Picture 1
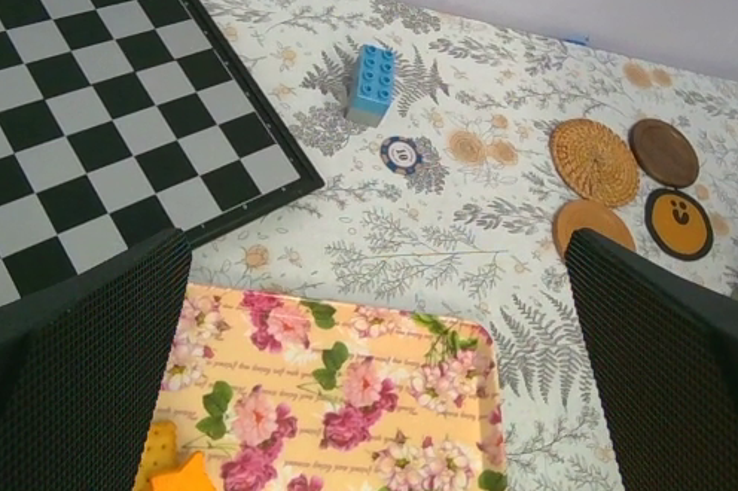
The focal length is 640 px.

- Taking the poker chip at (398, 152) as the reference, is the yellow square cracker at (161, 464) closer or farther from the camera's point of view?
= closer
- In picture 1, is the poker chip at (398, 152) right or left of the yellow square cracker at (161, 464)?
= right
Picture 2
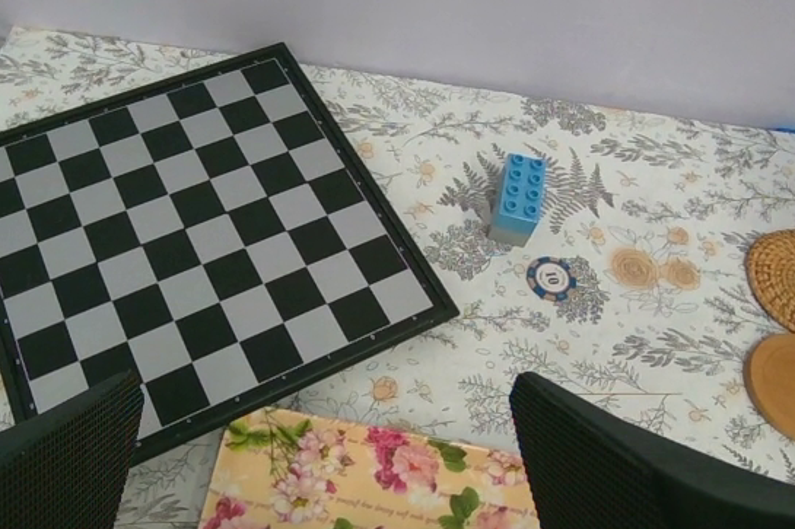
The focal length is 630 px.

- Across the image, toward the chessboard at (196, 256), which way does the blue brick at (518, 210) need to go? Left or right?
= left
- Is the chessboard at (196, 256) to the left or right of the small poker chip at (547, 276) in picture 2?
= left
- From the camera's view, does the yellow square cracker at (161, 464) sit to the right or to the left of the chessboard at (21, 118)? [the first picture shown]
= right
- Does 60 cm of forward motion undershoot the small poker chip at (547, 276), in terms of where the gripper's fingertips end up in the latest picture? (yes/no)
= No
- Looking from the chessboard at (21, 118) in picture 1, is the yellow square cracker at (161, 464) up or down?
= down
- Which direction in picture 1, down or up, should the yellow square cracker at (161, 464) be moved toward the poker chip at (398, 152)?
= up
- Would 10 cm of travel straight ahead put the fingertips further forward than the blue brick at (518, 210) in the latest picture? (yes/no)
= No
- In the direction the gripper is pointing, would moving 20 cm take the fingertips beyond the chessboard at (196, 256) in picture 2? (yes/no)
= No
